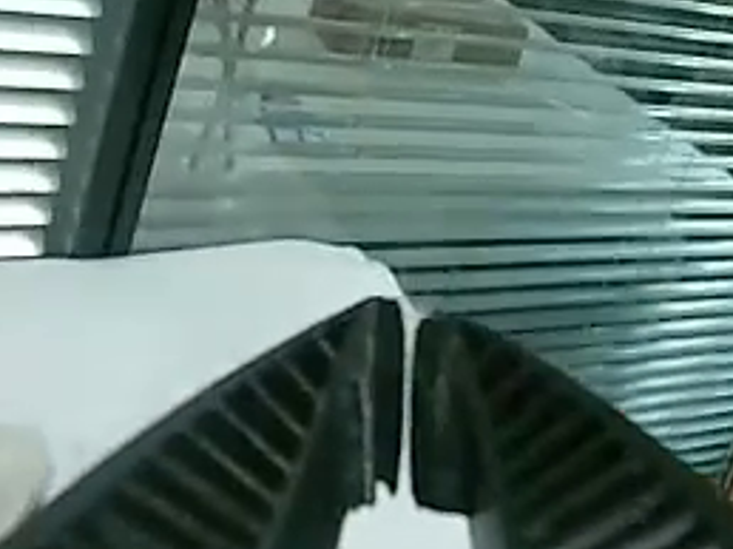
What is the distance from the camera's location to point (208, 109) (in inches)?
31.27

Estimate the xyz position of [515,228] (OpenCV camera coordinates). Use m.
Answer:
(0.113, -0.034, 0.978)

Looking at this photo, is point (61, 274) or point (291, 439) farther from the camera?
point (61, 274)

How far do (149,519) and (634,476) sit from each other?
0.04 meters

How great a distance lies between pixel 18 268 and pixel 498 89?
0.34m

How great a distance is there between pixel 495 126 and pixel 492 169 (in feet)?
0.12

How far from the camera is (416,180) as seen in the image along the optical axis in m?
0.90

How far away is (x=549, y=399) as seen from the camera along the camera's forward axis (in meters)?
0.11

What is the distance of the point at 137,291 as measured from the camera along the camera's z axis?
776 millimetres

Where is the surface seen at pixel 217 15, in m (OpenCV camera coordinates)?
(-0.089, -0.153, 0.759)

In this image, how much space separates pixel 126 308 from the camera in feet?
2.49

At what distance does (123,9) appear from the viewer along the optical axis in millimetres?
698

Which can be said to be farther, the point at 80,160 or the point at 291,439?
the point at 80,160

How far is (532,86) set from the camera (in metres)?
0.91

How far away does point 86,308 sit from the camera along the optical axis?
74.9 cm

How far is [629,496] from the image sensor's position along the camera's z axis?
0.10 m

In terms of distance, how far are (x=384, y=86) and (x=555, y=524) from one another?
76.0 cm

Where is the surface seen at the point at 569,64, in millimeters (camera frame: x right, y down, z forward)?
(146, -150, 909)

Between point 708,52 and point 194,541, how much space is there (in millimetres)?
934

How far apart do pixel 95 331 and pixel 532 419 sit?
0.64m
